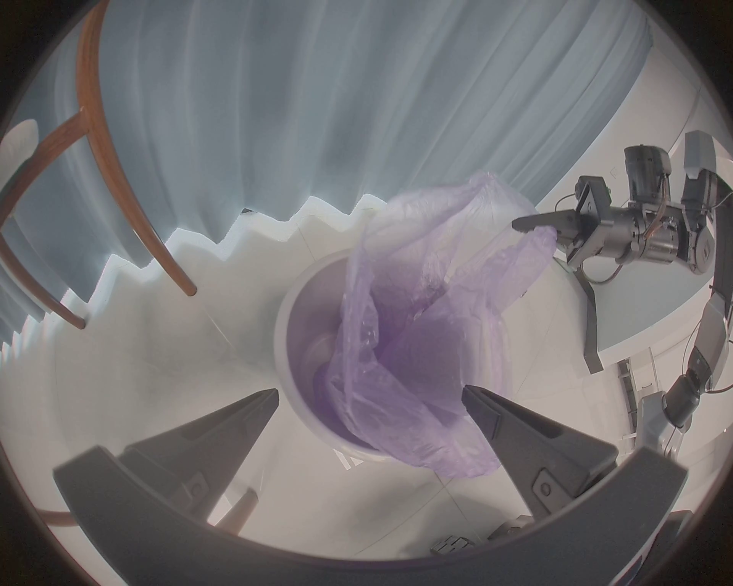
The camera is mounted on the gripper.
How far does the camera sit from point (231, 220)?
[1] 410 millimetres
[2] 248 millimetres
[1] 410 millimetres
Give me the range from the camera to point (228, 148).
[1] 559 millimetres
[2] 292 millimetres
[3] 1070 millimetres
[2] 292 millimetres
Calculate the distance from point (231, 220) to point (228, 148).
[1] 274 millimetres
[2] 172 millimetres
[2] 172 millimetres
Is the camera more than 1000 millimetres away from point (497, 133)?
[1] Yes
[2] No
[2] No
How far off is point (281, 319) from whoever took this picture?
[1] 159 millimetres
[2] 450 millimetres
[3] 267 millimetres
[1] 159 millimetres
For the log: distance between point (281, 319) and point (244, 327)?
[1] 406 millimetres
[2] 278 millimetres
[2] 278 millimetres
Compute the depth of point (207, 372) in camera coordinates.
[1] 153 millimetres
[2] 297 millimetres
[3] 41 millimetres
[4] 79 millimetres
[2] 297 millimetres
